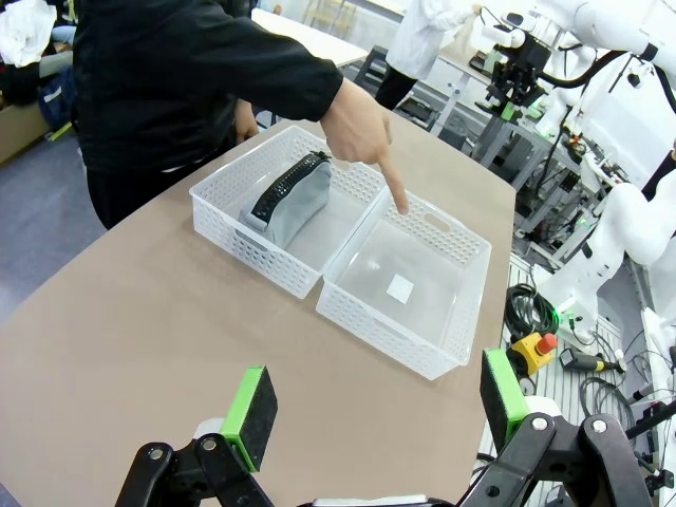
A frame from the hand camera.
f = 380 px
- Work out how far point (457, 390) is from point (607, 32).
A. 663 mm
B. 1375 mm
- A
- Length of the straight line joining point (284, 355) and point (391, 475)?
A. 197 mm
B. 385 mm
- A
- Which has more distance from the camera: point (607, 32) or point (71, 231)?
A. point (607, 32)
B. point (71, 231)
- B
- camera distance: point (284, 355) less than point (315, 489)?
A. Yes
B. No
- B
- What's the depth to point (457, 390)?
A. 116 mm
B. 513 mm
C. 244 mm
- B
